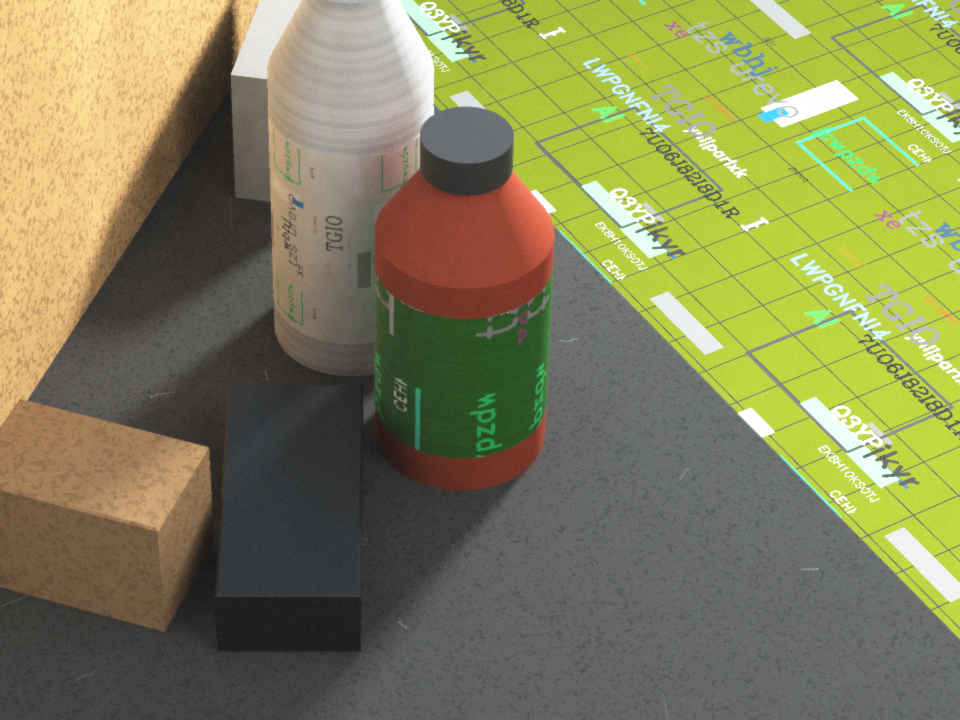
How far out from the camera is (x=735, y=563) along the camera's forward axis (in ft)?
3.342

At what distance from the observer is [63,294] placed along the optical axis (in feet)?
3.551

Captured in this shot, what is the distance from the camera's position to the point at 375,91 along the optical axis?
3.307 ft

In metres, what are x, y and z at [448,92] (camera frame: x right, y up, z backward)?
(-0.023, 0.199, -2.286)

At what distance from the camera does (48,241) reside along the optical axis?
105.7 cm

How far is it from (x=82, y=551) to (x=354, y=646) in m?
0.092

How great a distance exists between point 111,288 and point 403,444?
0.145 meters

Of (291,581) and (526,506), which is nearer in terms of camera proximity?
(291,581)

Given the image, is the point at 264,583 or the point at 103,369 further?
the point at 103,369

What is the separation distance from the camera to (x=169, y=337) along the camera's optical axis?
43.21 inches

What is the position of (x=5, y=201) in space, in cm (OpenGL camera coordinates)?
(-15.6, 5.2, -101.1)

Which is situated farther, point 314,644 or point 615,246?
point 615,246

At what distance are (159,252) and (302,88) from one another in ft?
0.476

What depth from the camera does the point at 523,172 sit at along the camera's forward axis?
2216 millimetres

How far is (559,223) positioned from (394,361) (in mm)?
1163

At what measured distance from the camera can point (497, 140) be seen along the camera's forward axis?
977 millimetres

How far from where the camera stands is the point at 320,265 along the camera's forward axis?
1.053 meters

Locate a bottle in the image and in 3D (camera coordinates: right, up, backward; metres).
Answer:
(462, 310), at (-0.006, 0.016, -0.989)
